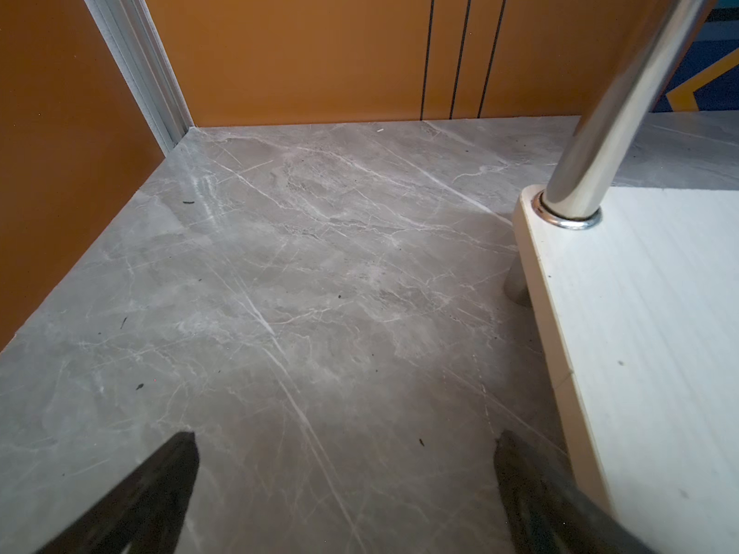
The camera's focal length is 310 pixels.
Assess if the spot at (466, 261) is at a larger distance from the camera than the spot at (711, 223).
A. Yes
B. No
A.
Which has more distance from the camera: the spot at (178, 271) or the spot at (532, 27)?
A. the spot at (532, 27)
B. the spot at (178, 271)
A.
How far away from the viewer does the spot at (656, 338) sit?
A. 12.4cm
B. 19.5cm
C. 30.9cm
A.
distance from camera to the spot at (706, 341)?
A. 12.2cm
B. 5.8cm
A.
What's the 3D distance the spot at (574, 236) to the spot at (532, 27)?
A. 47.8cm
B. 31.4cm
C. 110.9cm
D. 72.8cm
B.
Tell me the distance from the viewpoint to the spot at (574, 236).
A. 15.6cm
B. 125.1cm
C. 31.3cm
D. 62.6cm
A.
